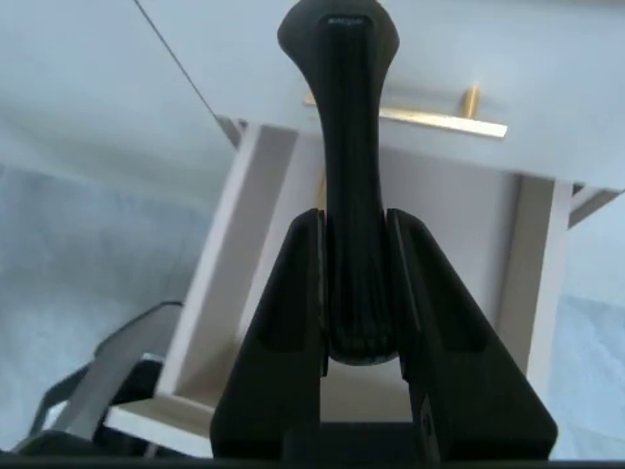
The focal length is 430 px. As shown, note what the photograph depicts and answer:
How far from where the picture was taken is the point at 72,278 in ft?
3.354

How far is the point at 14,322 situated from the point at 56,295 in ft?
0.415

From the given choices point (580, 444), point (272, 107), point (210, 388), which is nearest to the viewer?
point (272, 107)

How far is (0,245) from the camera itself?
1059 millimetres

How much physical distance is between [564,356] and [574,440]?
0.166 m

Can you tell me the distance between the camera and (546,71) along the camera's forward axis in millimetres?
237

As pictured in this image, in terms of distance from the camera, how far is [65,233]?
1.041 metres

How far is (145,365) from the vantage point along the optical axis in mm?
755

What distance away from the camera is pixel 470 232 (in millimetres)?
539

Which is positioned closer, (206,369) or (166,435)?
(166,435)

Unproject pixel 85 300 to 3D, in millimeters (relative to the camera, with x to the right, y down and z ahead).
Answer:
(-531, 154, 1012)

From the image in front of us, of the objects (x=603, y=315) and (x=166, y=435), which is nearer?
(x=166, y=435)

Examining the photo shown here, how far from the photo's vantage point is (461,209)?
21.40 inches

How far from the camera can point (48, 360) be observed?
101.6cm

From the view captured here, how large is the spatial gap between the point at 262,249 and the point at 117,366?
1.125ft

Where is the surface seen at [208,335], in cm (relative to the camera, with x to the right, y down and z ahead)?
(-12.3, 12.1, 51.4)

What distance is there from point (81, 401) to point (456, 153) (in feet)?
2.211

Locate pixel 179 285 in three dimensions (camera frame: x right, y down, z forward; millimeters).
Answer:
(-302, 117, 978)

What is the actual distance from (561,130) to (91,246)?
1.018 meters

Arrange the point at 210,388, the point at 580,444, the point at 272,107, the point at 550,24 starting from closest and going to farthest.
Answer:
the point at 550,24
the point at 272,107
the point at 210,388
the point at 580,444

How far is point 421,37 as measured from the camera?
234mm

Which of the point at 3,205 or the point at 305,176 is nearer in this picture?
the point at 305,176

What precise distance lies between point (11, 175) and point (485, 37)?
120.8cm
